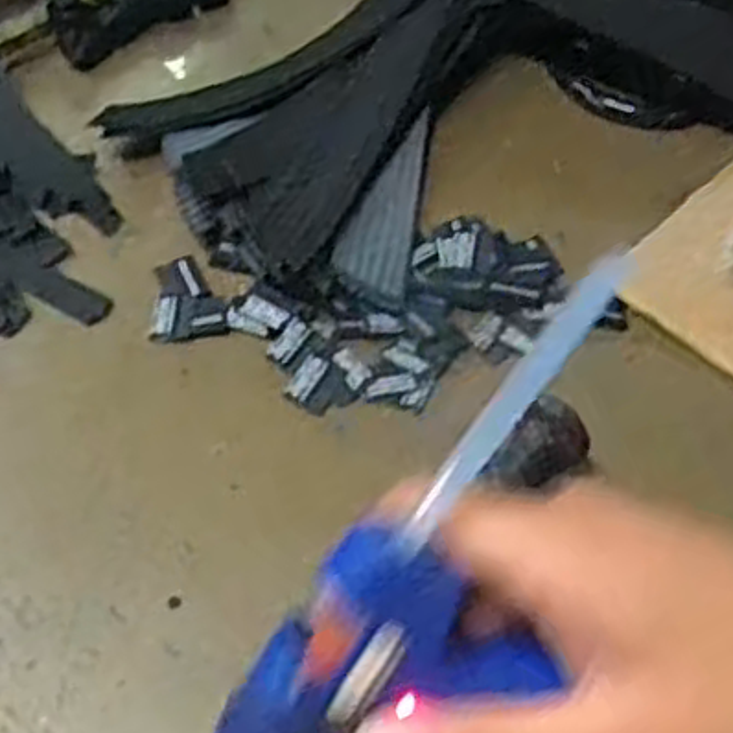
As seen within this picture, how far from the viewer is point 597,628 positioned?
260 mm

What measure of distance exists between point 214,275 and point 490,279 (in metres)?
0.121

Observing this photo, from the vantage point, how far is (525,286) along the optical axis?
510 mm

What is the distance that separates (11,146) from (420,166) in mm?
196

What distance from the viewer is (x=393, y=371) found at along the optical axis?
1.584 feet

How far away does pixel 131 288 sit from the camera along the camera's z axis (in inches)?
20.13

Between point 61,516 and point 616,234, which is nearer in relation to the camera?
point 61,516

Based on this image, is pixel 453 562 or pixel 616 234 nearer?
pixel 453 562

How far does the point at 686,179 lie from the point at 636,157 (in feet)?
0.093

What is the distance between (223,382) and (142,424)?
0.038 m

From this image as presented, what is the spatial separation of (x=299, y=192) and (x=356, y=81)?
0.228 ft

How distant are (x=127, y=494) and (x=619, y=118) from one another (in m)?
0.328

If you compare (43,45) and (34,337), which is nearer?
(34,337)

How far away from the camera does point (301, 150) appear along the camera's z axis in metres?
0.534

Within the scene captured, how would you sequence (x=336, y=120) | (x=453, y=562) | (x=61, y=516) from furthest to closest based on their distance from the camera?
(x=336, y=120)
(x=61, y=516)
(x=453, y=562)

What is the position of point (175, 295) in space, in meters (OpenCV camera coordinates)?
(-0.082, -0.031, 0.503)

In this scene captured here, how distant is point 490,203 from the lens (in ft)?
1.803

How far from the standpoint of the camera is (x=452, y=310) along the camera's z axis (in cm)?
50.0

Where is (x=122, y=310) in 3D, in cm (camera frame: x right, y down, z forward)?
(-10.5, -2.4, 50.3)

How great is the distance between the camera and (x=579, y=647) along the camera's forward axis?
0.858 ft

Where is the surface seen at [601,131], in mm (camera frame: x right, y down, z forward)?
(118, -118, 592)

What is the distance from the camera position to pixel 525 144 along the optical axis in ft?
1.904

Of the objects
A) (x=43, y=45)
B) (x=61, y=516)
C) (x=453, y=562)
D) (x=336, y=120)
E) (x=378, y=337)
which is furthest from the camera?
(x=43, y=45)
